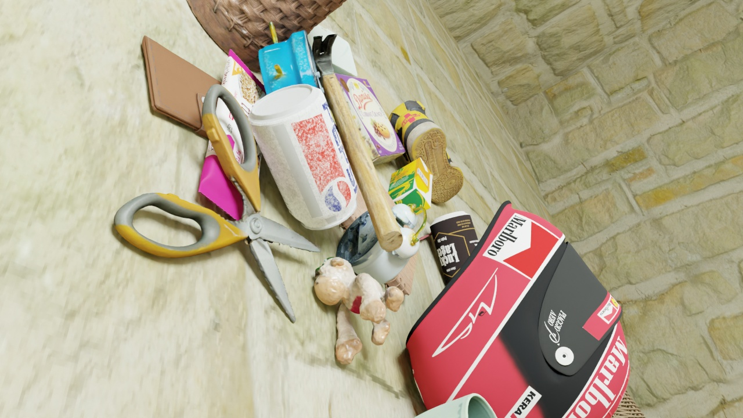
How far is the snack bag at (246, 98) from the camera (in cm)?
52.7
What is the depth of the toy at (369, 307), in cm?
53.3
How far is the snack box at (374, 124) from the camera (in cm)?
85.9
